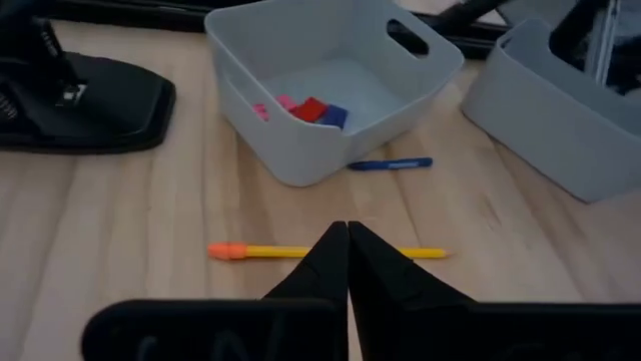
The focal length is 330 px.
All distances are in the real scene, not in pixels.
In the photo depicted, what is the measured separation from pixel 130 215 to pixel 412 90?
285 mm

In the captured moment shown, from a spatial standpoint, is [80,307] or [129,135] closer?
[80,307]

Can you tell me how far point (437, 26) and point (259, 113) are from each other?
324 mm

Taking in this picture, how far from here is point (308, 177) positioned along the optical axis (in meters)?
0.260

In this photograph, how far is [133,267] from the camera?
0.670 feet

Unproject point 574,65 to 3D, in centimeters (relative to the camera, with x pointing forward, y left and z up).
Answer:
(47.2, -37.0, 17.3)

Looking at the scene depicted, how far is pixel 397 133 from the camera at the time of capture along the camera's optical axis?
0.320m

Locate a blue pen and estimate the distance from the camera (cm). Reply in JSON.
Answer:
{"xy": [391, 162], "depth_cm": 30.2}

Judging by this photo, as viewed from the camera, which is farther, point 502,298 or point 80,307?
point 502,298

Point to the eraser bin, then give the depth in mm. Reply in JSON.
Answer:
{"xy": [331, 91], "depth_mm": 345}

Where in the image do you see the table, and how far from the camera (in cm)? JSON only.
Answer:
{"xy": [121, 221], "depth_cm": 21.9}

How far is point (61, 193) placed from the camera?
220 mm

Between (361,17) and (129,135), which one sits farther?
(361,17)

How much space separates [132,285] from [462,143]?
32.9 centimetres

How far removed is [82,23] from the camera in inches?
12.64

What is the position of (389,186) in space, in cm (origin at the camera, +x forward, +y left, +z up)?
(29.3, -6.0, -0.2)

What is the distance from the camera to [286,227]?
9.69 inches

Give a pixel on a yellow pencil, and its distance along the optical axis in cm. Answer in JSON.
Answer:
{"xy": [280, 252], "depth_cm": 22.9}

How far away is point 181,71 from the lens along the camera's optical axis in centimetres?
31.5

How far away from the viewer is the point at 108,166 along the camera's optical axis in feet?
0.785

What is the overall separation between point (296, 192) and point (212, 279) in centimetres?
9.3
